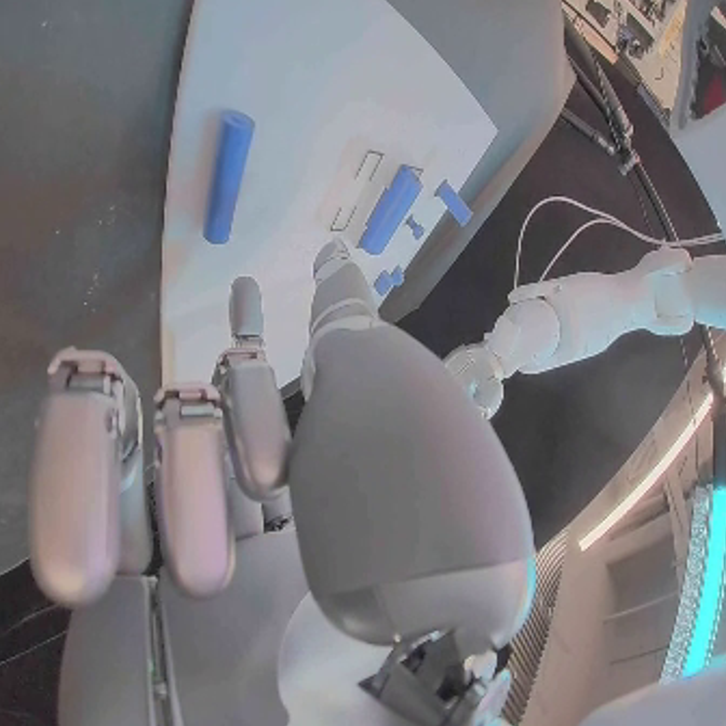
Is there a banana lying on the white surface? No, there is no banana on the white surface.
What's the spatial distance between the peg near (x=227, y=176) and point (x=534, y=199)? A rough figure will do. 79 centimetres
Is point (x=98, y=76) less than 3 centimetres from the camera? no
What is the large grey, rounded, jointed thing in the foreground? A robot hand
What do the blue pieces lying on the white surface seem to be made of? Plastic
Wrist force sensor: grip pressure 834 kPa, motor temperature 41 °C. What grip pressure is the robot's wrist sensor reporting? The grip pressure is 834 kPa.
